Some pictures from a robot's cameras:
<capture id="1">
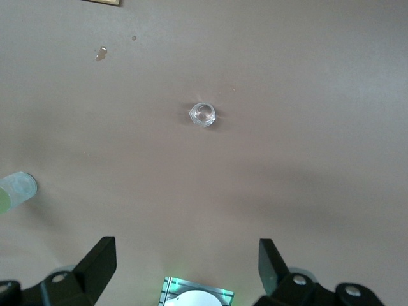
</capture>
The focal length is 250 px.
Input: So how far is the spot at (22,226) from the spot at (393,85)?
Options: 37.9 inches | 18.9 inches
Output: 37.9 inches
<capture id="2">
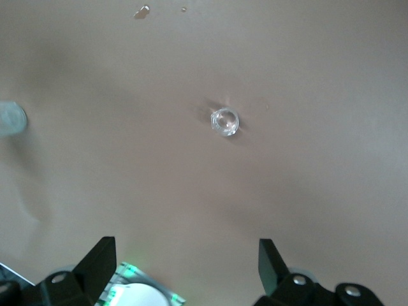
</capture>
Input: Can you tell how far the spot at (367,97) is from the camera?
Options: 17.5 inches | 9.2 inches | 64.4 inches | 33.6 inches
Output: 17.5 inches
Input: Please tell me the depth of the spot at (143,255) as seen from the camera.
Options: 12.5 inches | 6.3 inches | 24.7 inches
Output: 24.7 inches
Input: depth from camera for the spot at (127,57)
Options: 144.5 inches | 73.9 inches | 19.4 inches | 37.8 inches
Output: 19.4 inches
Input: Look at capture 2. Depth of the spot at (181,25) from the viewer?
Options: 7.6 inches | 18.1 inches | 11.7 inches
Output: 18.1 inches
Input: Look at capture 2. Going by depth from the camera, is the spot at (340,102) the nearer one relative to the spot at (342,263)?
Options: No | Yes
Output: Yes
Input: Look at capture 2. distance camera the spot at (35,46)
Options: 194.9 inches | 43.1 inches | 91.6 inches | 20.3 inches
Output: 20.3 inches
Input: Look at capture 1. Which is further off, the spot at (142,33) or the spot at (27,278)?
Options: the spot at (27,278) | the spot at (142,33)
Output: the spot at (27,278)
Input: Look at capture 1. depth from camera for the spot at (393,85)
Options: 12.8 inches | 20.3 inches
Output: 20.3 inches
